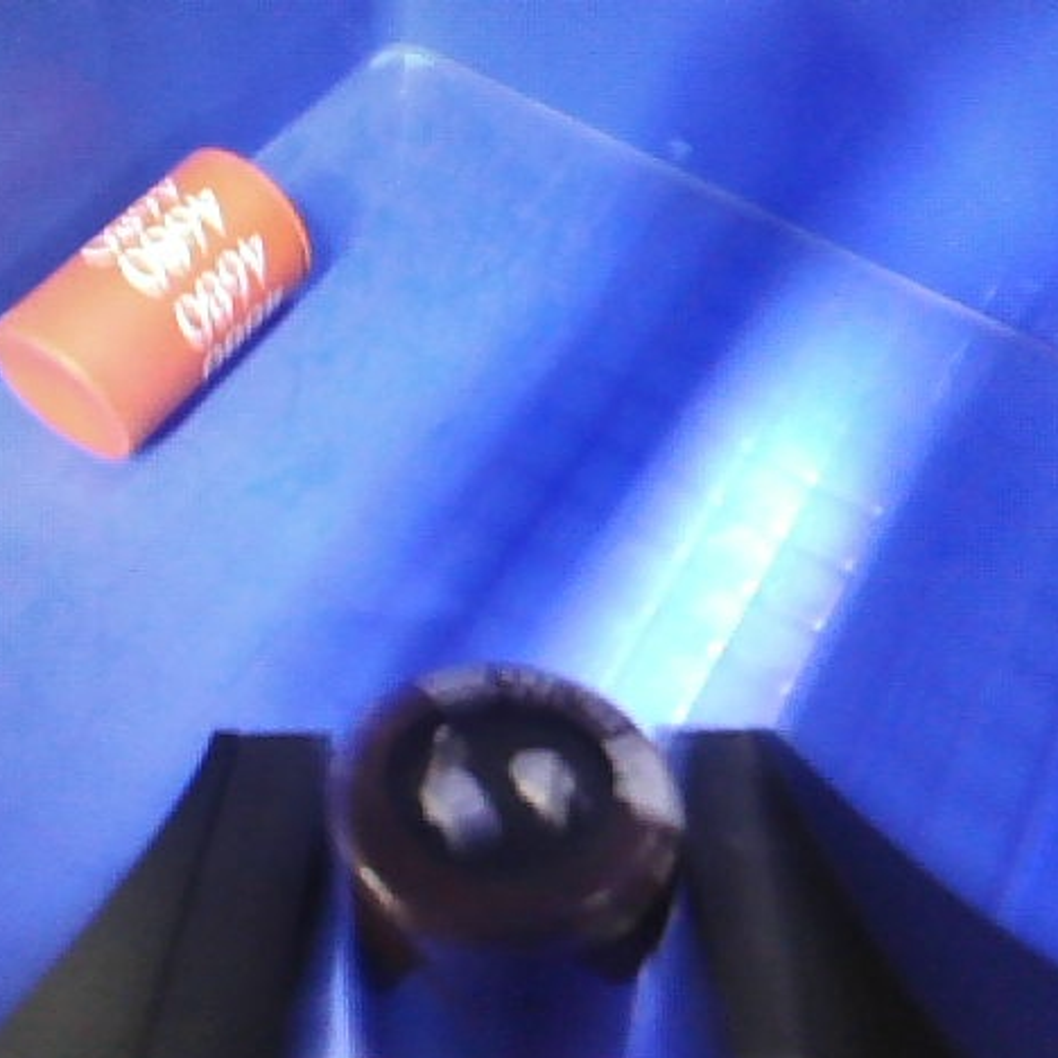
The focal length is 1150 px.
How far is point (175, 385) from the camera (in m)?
0.322
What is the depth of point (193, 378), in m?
0.329
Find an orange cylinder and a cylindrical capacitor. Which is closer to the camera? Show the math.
Orange cylinder: at (154, 297), depth: about 31.0 cm
Cylindrical capacitor: at (507, 817), depth: about 9.2 cm
Compare the depths: 9.2 < 31.0
Answer: cylindrical capacitor
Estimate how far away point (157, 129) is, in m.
0.338
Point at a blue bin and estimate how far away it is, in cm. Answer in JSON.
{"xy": [853, 521], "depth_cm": 34.2}
